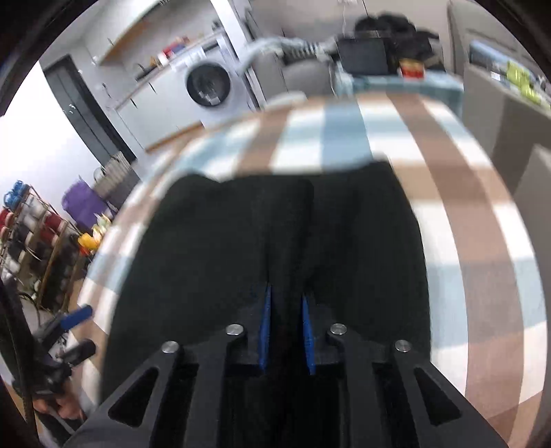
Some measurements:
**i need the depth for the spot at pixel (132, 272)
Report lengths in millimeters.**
About 187 mm.

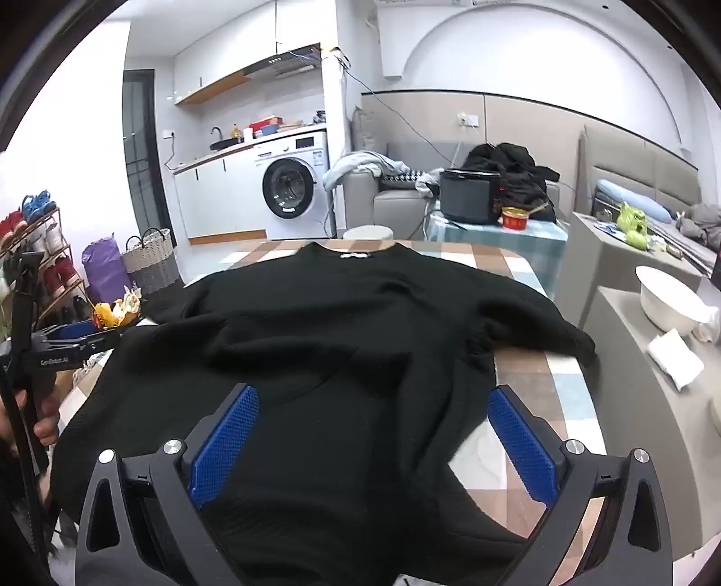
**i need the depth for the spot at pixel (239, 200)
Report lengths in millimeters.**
About 2193 mm.

